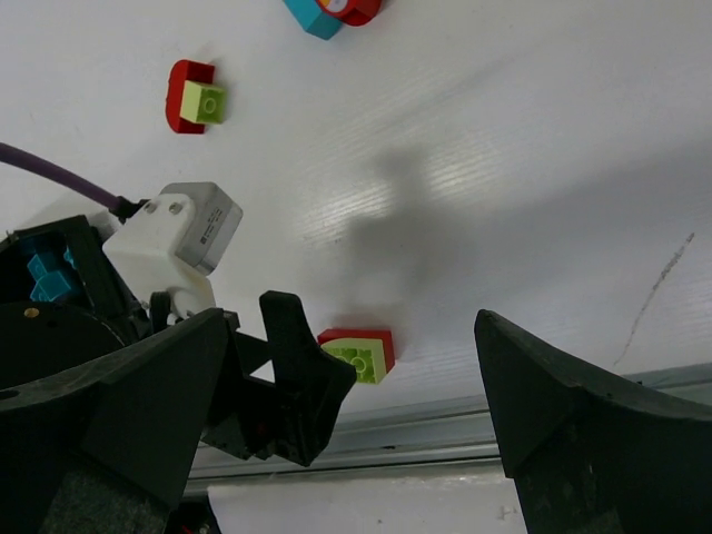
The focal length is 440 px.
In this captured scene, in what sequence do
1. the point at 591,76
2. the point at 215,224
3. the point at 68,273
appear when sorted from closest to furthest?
the point at 215,224 → the point at 591,76 → the point at 68,273

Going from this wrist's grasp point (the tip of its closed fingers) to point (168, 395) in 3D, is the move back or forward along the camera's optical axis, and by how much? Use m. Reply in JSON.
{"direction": "back", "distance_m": 0.042}

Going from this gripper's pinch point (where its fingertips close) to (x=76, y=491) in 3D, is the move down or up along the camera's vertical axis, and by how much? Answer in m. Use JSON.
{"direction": "down", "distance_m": 0.020}

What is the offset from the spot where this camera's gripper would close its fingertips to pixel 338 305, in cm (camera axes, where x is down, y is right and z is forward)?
(1.8, -1.8, 24.5)

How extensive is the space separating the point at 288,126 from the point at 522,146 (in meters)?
0.19

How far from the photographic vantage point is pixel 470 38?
11.70 inches

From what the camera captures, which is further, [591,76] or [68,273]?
[68,273]

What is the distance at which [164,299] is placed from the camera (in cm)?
22.4

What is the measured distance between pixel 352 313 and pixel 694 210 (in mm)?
259

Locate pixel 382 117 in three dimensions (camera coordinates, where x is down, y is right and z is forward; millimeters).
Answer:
(-113, 13, 337)

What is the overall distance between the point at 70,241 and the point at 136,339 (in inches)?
5.13

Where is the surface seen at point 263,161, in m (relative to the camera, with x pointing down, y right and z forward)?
(-0.092, -0.093, 0.394)

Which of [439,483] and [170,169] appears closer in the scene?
[439,483]

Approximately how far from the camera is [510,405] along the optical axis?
0.11 meters

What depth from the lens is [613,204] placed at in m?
0.28

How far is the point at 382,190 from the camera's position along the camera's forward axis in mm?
351

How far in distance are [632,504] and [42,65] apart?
0.65m

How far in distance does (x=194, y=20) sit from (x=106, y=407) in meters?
0.41

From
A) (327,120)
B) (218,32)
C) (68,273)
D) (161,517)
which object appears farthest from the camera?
(68,273)

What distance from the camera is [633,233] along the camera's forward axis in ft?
0.92

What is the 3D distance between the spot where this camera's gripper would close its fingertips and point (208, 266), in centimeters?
9.9

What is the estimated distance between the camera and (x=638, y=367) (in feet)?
0.98

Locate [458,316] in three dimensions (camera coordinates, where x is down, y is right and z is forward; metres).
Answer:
(0.042, 0.074, 0.347)

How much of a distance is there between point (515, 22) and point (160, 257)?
0.856 ft

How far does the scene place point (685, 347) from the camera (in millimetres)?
283

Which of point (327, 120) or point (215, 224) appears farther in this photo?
point (327, 120)

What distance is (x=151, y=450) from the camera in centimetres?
9.9
